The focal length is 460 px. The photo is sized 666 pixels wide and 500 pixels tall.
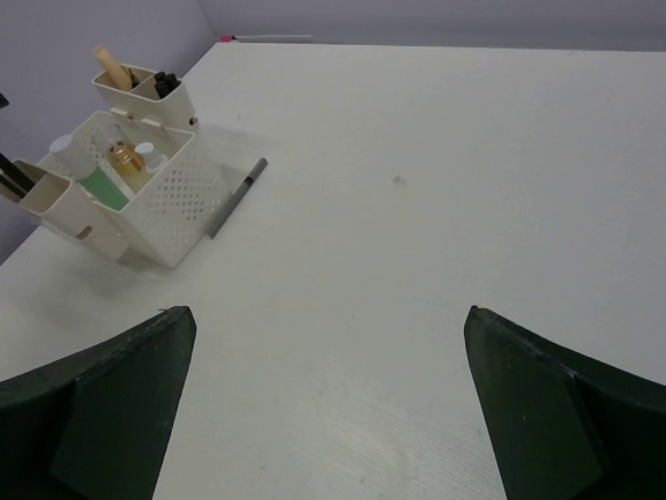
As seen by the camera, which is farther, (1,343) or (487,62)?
(487,62)

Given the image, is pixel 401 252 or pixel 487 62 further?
pixel 487 62

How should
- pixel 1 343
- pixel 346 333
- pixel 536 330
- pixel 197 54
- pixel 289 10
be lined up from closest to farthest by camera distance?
1. pixel 536 330
2. pixel 346 333
3. pixel 1 343
4. pixel 289 10
5. pixel 197 54

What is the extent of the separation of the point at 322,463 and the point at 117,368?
0.930ft

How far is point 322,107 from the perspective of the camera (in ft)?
2.044

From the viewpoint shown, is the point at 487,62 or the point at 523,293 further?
the point at 487,62

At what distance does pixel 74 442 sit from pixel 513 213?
16.59 inches

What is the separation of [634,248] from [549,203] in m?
0.081

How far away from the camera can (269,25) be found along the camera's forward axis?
79.8cm

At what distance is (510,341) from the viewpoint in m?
0.110

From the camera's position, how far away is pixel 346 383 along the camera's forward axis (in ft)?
1.235

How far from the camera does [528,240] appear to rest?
412 mm

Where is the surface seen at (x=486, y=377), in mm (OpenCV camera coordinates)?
(43, 36, 127)

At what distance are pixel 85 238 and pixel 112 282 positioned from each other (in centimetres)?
9.1

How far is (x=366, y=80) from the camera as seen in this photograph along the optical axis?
2.083ft

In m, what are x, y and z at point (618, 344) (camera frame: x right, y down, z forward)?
(0.212, 0.070, 0.337)

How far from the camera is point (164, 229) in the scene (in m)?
0.483

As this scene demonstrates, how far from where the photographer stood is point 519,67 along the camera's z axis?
0.561 metres

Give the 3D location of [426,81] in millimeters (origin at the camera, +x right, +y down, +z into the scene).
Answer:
(123, -221, 598)

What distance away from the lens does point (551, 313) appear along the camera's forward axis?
0.366 meters

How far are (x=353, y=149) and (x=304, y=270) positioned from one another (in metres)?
0.178

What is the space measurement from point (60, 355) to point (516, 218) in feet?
1.607

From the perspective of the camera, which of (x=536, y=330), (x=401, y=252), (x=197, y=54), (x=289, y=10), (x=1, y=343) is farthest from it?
(x=197, y=54)
